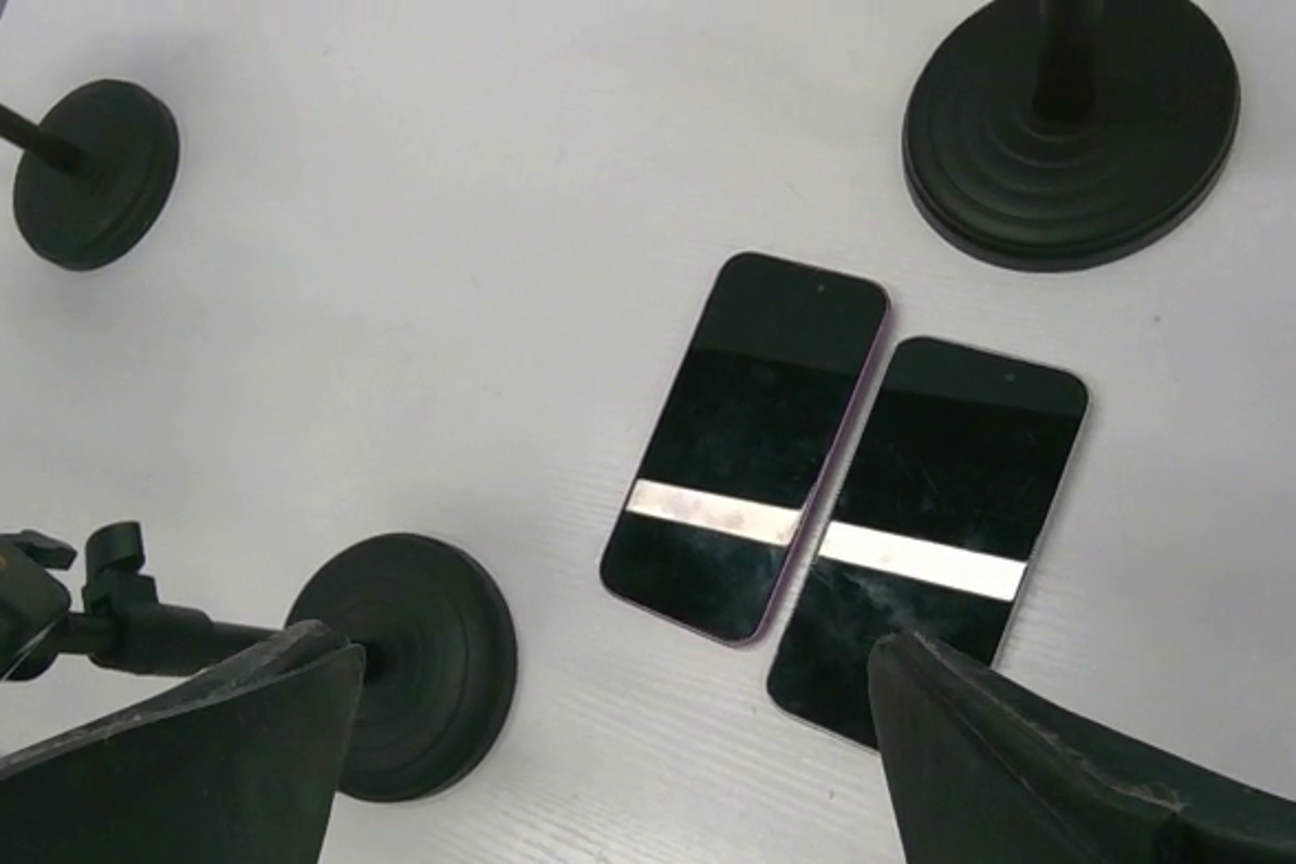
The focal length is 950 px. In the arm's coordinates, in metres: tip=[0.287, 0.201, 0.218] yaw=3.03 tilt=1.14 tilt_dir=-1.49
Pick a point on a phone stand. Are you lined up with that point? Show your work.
Phone stand: at (1076, 98)
Where the gripper would land, going straight down: (831, 699)
Error right in the picture ≈ 0.096 m
Error up in the picture ≈ 0.201 m
Picture right, in the arm's axes = (cos(yaw), sin(yaw)) = (cos(3.03), sin(3.03)) = (-0.994, 0.111)
Picture up, in the arm's axes = (-sin(yaw), cos(yaw)) = (-0.111, -0.994)
Move = error right * picture right + error up * picture up = 0.096 * (-0.994, 0.111) + 0.201 * (-0.111, -0.994) = (-0.118, -0.189) m
Goal = tip + move = (0.287, 0.201) + (-0.118, -0.189) = (0.169, 0.012) m
Distance to move = sqrt((-0.118)^2 + (-0.189)^2) = 0.223 m
Lined up (within 0.02 m)? 0.223 >= 0.02, so no
